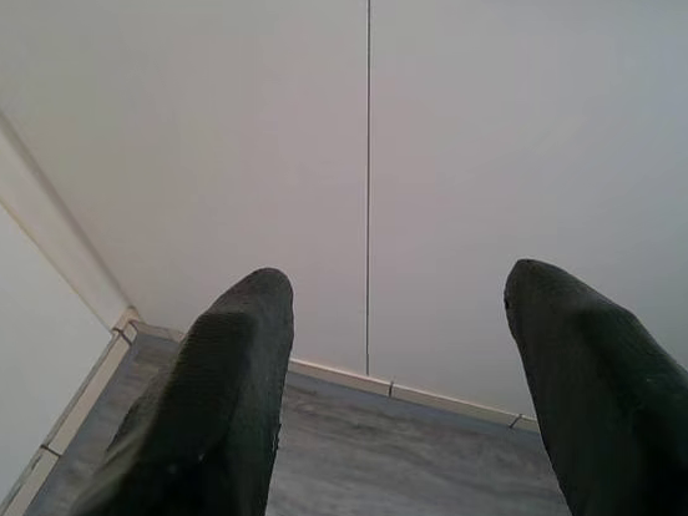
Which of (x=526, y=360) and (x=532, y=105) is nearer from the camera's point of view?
(x=526, y=360)

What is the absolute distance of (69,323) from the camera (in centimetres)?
77.3

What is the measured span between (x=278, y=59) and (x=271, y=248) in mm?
257

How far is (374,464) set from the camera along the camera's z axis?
0.80 metres

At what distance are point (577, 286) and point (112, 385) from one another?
0.94 meters

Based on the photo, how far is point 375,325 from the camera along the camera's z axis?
0.68 m

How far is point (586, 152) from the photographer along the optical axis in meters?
0.37

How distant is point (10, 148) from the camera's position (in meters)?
0.58

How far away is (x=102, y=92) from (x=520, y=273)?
48.0cm

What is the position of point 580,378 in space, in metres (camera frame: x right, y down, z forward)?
(0.033, 0.017, 0.070)

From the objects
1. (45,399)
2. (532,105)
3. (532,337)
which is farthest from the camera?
(45,399)

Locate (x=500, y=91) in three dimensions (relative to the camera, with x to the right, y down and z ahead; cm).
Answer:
(11.2, -11.9, 35.5)

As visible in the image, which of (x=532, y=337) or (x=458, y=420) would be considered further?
(x=458, y=420)

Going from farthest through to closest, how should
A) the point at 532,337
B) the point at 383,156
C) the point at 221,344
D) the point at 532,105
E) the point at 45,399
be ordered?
the point at 45,399
the point at 383,156
the point at 532,105
the point at 532,337
the point at 221,344

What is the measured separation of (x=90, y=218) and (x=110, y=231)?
0.096 ft

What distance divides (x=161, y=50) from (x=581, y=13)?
314 millimetres

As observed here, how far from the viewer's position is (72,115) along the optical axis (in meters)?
0.51

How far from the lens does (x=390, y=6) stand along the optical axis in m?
0.33

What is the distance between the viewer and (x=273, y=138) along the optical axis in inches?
18.00

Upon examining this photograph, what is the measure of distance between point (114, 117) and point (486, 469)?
2.329ft

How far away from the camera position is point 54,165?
1.965 ft

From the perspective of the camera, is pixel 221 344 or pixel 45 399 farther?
pixel 45 399

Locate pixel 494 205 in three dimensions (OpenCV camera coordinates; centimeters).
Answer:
(13.3, -4.7, 44.3)
